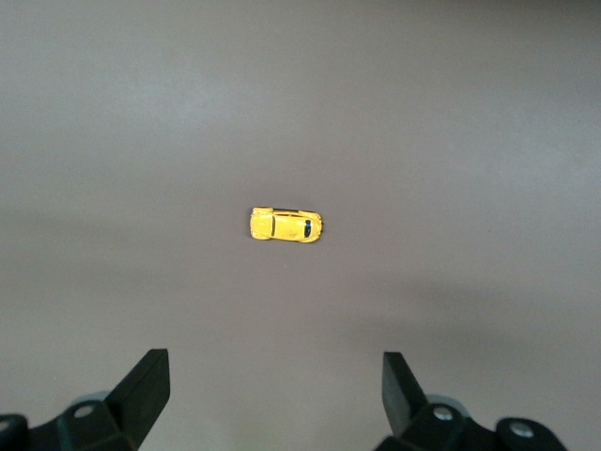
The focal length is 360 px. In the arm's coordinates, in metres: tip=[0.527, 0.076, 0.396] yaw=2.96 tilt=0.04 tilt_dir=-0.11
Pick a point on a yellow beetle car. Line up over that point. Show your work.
Yellow beetle car: pixel (299, 225)
Where the gripper would land: (304, 237)
Gap right in the picture ≈ -0.007 m
Gap up in the picture ≈ 0.018 m
Picture right, in the arm's axes = (cos(yaw), sin(yaw)) = (cos(2.96), sin(2.96)) = (-0.984, 0.181)
Picture up, in the arm's axes = (-sin(yaw), cos(yaw)) = (-0.181, -0.984)
Move = gap right × picture right + gap up × picture up = -0.007 × (-0.984, 0.181) + 0.018 × (-0.181, -0.984) = (0.004, -0.019) m
Goal = tip + move = (0.527, 0.076) + (0.004, -0.019) = (0.531, 0.057) m
Distance to move = √(0.004² + (-0.019)²) = 0.019 m
Lined up before the move (within 0.02 m)? 0.019 < 0.02, so yes
